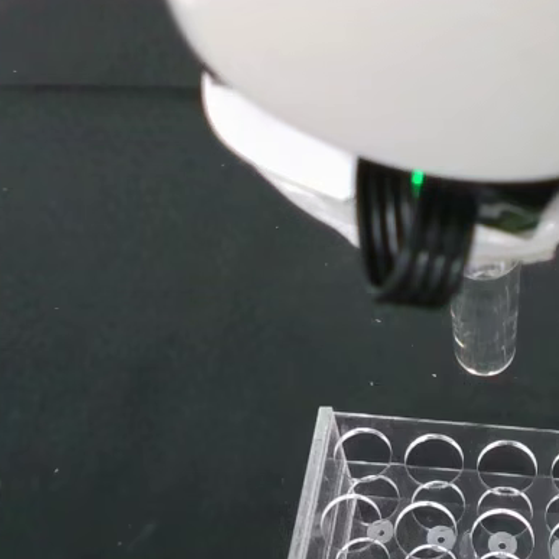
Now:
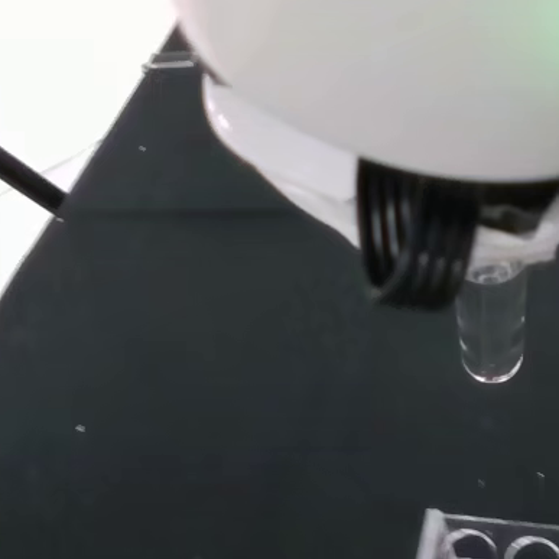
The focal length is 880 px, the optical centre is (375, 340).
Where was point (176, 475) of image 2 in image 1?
[33, 372]
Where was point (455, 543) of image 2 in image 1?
[347, 443]
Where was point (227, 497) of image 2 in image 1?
[93, 396]
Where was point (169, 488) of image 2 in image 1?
[25, 387]
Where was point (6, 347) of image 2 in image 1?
out of view
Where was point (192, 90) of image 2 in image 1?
out of view
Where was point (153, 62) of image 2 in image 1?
out of view
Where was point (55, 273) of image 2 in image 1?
out of view
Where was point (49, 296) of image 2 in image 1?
out of view
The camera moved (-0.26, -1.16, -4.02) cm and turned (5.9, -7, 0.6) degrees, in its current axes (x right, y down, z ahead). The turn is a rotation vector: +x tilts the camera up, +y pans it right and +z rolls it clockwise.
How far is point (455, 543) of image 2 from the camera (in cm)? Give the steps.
In image 1: (347, 443)
Lens distortion: small
Corrected for the turn = (347, 443) rotated by (-5.9, 7, -0.6) degrees = (457, 537)
Disparity in y = 537 − 543 = -6 px, too small to triangulate
Depth ≈ 39.7 cm
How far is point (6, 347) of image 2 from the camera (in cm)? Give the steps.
In image 1: out of view, so can't triangulate
Depth ≈ 54.7 cm
